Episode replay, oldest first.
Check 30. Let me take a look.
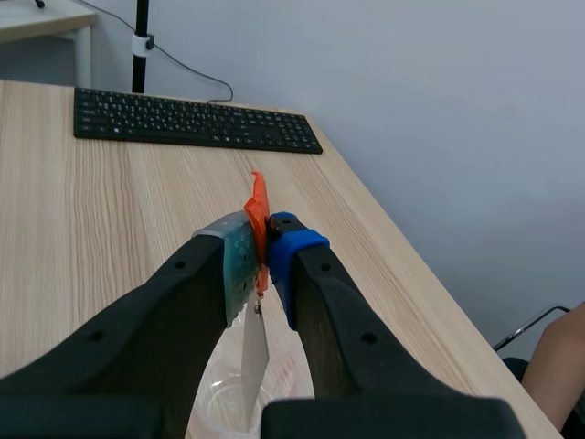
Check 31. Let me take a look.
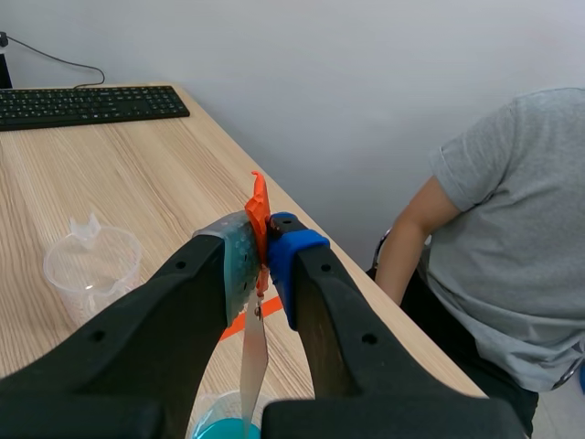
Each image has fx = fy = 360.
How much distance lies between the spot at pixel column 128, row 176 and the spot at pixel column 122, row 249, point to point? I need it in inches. Somewhere around 9.0 inches.
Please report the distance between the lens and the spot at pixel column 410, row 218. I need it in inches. About 31.4 inches.
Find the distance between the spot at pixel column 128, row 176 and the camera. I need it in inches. Its depth is about 24.1 inches.
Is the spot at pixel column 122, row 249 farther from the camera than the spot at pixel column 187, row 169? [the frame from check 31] Nope.
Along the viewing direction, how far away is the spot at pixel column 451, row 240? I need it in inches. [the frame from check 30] About 34.5 inches.
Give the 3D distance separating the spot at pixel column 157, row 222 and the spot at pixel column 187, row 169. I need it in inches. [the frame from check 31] Roughly 5.9 inches.
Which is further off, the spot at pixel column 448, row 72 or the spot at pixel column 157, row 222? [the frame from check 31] Farther: the spot at pixel column 448, row 72
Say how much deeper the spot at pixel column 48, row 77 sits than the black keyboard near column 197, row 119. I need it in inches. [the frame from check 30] Around 8.7 inches, I think.
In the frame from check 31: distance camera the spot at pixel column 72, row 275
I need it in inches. I'd say 17.2 inches.
